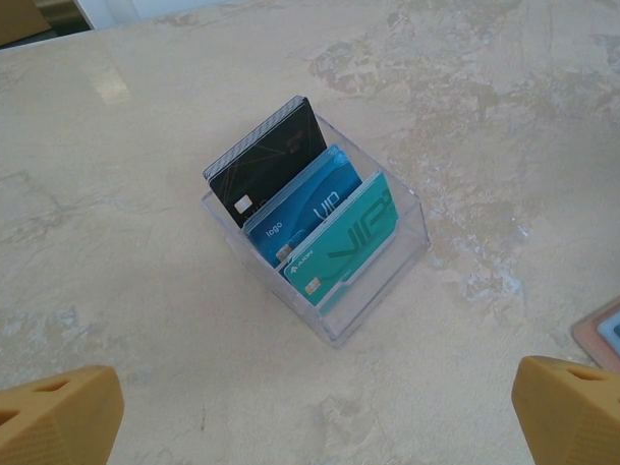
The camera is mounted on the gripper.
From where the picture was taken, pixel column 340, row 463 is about 23 cm away.
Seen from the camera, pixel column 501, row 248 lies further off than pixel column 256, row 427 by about 4 cm.
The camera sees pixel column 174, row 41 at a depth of 44 cm.
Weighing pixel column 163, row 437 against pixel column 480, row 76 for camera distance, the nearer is pixel column 163, row 437.
